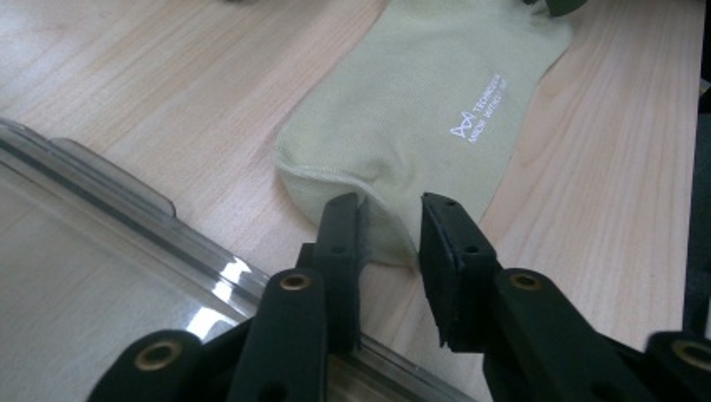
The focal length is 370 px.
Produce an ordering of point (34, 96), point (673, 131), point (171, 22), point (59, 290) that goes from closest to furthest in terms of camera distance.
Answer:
point (59, 290) → point (34, 96) → point (171, 22) → point (673, 131)

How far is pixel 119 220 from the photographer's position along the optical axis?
10.1 centimetres

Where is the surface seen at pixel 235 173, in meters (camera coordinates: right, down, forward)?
(-0.039, -0.009, 0.116)

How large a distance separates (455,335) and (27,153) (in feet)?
0.413

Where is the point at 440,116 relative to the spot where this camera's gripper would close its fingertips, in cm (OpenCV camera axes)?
(2.3, -4.0, 2.7)

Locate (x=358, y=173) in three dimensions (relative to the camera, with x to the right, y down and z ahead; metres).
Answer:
(0.000, -0.008, 0.101)

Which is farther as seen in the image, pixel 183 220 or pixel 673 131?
pixel 673 131

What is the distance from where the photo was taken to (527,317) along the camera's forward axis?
2.36 inches

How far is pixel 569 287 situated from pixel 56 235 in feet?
0.512

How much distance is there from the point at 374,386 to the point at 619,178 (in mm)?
130

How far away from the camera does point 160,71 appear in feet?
0.418

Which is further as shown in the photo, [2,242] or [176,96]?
[176,96]

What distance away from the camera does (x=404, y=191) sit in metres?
0.105

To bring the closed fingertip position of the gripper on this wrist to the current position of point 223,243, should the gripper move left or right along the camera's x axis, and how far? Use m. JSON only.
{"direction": "left", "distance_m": 0.048}

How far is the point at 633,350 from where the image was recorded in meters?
0.062

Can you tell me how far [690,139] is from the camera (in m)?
0.169

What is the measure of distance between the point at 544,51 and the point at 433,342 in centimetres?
15.1

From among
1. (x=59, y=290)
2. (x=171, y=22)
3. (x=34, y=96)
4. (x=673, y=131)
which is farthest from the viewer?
(x=673, y=131)

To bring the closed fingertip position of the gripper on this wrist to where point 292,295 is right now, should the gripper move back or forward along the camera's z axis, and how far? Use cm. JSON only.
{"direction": "back", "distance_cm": 4.9}

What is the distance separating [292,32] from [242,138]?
0.181 feet

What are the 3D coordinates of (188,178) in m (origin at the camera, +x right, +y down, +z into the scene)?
(-0.052, -0.007, 0.113)

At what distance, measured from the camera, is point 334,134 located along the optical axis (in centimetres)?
10.8

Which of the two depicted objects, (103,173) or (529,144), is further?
(529,144)

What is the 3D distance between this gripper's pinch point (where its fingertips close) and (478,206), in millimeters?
37

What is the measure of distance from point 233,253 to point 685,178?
0.613 feet

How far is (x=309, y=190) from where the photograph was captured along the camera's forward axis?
0.099 m

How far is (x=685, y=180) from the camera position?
15.6 centimetres
